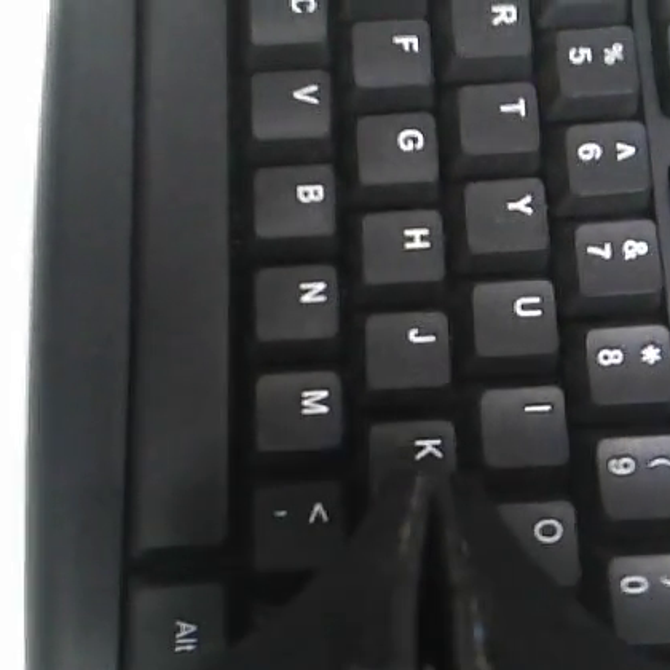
**Question:** Question for the scene: gripper goes 2cm ahead in its facing direction — is the keyboard seen at column 503, row 240 still beyond it?
**Answer:** Yep

**Question:** Does the keyboard seen at column 503, row 240 appear on the left or right relative to the tool tip?
**Answer:** Right

**Question:** up or down, tool frame, gripper line to the keyboard seen at column 503, row 240, how far
Give it in cm. A rough figure will do.
**Answer:** Up by 4cm

